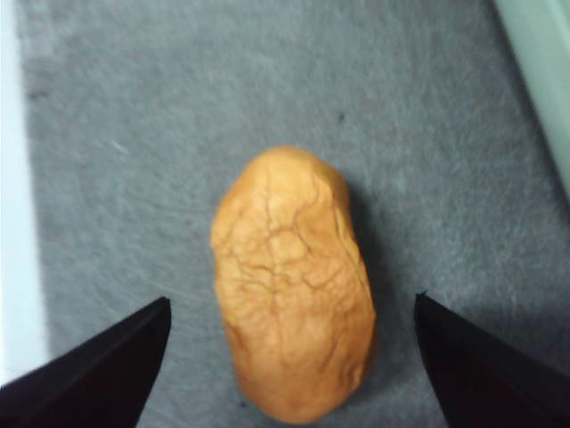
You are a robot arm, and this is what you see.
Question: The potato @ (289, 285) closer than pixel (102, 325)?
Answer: Yep

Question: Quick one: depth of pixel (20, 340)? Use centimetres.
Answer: Maybe 17 centimetres.

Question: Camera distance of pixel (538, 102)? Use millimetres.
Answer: The depth is 138 millimetres.

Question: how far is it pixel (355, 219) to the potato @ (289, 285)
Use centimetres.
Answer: I get 6 centimetres.

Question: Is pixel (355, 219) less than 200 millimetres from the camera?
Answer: Yep

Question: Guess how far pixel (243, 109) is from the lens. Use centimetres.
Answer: It's roughly 18 centimetres from the lens.

